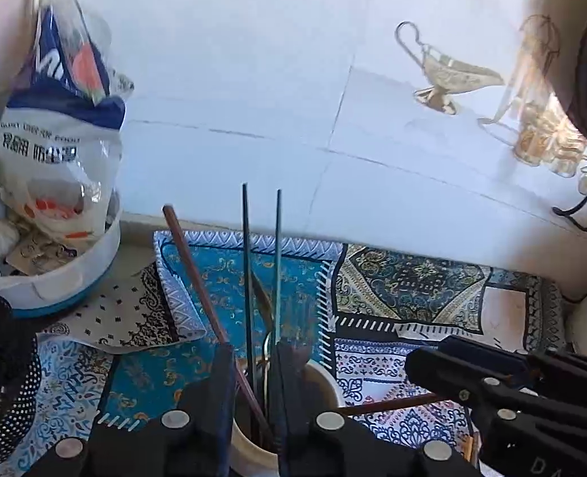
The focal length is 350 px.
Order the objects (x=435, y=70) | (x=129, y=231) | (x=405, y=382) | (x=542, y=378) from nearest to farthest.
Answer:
(x=542, y=378)
(x=435, y=70)
(x=405, y=382)
(x=129, y=231)

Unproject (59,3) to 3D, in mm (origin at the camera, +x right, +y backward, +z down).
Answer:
(-171, -176, -188)

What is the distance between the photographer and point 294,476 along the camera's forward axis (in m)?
0.061

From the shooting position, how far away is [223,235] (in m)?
0.411

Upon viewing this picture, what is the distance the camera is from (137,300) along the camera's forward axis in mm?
353

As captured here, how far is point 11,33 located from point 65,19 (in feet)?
0.564

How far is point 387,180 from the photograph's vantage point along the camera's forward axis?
0.389 meters

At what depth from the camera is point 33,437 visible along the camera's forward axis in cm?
21.3

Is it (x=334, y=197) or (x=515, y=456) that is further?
(x=334, y=197)

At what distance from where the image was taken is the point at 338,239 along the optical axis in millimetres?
443

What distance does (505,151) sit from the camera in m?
0.354

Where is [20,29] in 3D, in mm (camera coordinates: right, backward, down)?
(-290, -244, -244)

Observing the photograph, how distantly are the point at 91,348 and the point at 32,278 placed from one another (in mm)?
109

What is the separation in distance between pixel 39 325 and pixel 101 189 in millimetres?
141

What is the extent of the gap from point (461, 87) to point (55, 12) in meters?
0.377

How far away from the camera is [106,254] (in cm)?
30.8

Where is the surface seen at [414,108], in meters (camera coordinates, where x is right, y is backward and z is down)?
(0.129, -0.333, -0.136)

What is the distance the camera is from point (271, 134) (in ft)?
1.165

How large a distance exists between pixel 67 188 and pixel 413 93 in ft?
1.119

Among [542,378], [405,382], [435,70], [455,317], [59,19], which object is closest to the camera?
[542,378]

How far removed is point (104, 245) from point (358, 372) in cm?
29.9

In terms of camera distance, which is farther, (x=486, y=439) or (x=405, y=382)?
(x=405, y=382)

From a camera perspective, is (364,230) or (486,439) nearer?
(486,439)
